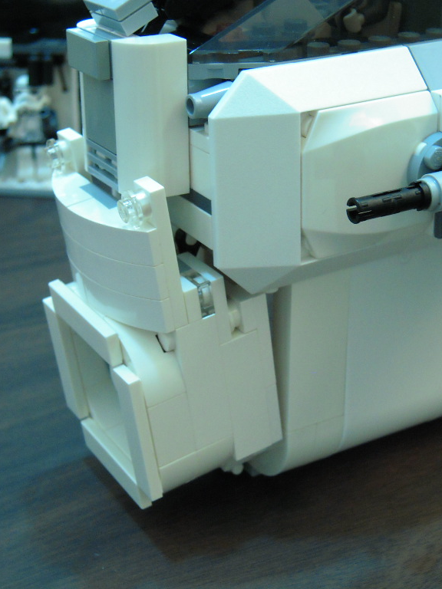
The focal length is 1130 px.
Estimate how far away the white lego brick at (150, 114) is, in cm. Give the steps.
Endpoints: (163, 35), (167, 196)
Actual size ≈ 3.3 cm
Apparent size = √((167 − 163)² + (196 − 35)²) = 161 px
Distance = focal length × actual size / apparent size = 1130 × 3.3 / 161 = 23.2 cm
